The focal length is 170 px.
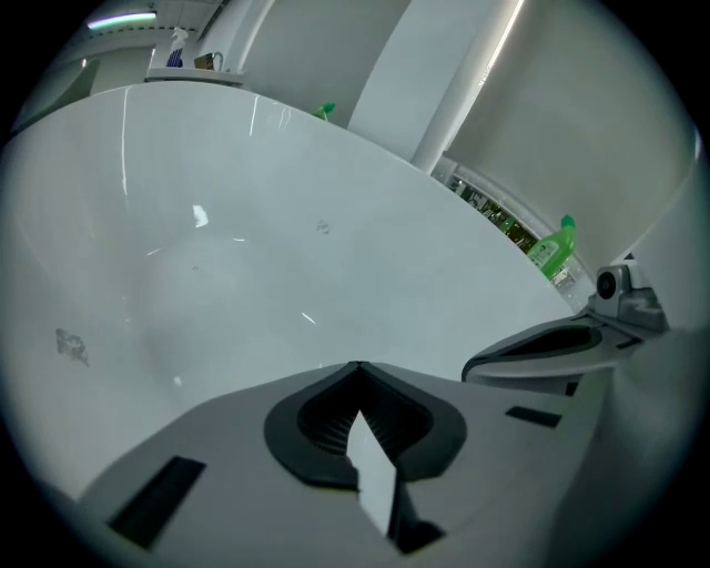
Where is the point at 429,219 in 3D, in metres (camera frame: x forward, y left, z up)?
(0.251, -0.121, 0.103)

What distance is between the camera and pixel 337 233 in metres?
0.362

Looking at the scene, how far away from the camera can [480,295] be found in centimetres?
22.6

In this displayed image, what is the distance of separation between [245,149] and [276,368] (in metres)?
0.676

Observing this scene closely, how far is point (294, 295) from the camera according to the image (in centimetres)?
45.1

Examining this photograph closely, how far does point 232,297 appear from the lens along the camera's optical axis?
386 millimetres

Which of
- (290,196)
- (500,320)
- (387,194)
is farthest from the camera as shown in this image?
(290,196)

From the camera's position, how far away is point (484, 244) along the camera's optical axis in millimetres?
211

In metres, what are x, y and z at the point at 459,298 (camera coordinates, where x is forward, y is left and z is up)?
(0.251, -0.173, -0.028)

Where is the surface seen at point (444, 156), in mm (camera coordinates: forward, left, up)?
(375, -250, 354)

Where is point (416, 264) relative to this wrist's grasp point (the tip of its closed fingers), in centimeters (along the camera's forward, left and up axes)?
(17.5, -10.0, 8.4)

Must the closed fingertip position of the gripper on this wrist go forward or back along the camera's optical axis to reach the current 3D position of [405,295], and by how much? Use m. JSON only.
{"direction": "forward", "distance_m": 0.204}

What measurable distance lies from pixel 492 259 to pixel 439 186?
0.138 metres

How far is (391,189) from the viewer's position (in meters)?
0.274

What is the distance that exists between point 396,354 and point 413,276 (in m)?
0.180

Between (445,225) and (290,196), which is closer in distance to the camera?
(445,225)

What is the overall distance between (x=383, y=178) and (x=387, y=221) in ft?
0.268

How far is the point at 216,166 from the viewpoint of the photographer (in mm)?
409

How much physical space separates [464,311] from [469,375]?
0.648ft

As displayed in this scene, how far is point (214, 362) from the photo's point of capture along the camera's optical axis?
0.272m

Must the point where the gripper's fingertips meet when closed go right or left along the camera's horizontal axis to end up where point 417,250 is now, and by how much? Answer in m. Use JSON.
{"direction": "right", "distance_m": 0.099}

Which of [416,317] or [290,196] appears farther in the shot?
[290,196]

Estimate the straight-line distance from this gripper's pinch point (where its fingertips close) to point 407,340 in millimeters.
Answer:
255

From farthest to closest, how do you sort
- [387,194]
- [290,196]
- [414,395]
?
[290,196], [387,194], [414,395]

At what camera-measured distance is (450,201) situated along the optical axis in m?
0.225

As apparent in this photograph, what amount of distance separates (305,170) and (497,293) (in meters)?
0.476
